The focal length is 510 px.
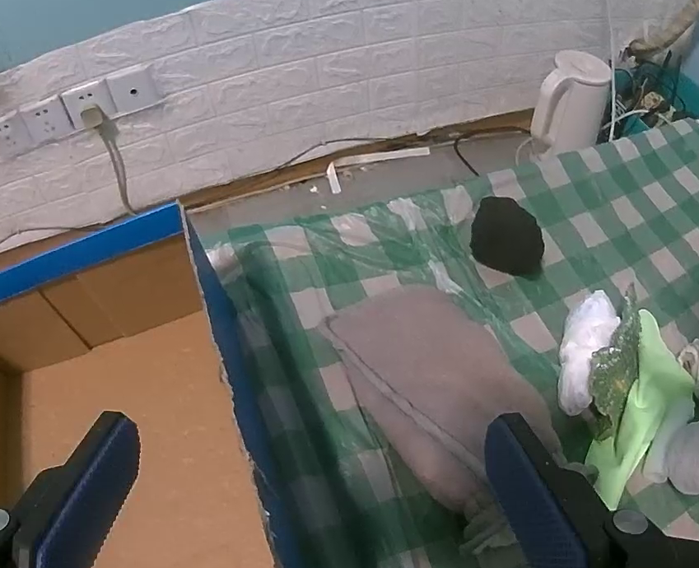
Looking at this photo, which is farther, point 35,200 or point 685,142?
point 35,200

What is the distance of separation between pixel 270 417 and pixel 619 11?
45.37 inches

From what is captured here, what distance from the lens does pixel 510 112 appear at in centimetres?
108.0

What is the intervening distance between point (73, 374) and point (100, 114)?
1.960 feet

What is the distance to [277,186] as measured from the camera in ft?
3.353

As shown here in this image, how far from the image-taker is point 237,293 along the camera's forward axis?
0.394m

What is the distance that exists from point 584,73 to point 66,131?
963 mm

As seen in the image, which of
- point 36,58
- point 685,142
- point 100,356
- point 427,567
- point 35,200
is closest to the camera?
point 427,567

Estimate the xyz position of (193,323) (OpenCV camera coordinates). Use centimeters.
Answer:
(-12.3, 3.2, 38.6)

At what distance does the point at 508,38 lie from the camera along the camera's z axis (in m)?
0.918

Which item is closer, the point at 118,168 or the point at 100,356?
the point at 100,356

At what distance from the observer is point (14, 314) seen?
0.321m

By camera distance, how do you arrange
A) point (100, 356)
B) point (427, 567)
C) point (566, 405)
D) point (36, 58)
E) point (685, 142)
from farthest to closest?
point (36, 58), point (685, 142), point (100, 356), point (566, 405), point (427, 567)

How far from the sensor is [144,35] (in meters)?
0.704

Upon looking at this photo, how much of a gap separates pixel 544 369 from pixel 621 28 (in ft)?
3.357

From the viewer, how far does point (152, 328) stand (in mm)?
386

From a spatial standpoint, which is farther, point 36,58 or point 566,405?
point 36,58

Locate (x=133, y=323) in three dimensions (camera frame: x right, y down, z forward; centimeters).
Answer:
(-17.1, 3.2, 37.5)

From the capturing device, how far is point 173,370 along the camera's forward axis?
362 millimetres

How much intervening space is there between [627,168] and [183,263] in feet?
1.505

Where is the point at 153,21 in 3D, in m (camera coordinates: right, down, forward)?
(-0.309, -0.425, 0.692)

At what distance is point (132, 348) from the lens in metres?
0.377

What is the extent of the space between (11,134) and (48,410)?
2.125 ft
